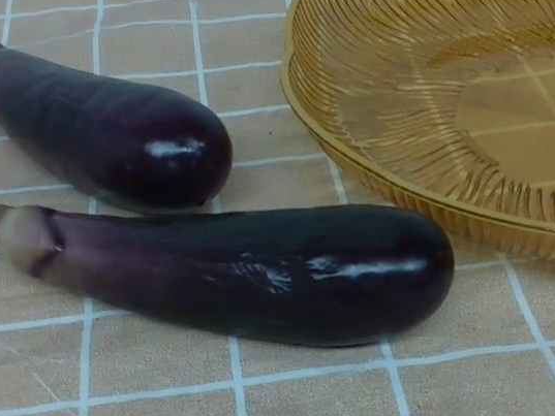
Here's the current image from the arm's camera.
What's the camera depth reading for the spot at (471,273) (cm)? Answer: roughly 32.1 centimetres
What's the camera depth reading for the spot at (221,330) (cm)? Answer: roughly 29.7 centimetres
What's the camera depth reading for the spot at (331,126) (cm)? Answer: roughly 37.9 centimetres
What's the camera depth reading for the spot at (52,176) (cm)? Answer: roughly 38.2 centimetres
What's the camera depth reading for the spot at (127,324) (cm)? Answer: roughly 31.2 centimetres
What's the camera depth reading for the spot at (178,351) (cm)? Answer: roughly 30.0 centimetres
Not the pixel distance, the real one: how far is the spot at (471,273) from the spot at (331,126) (cm)? Answer: roughly 9.2 centimetres
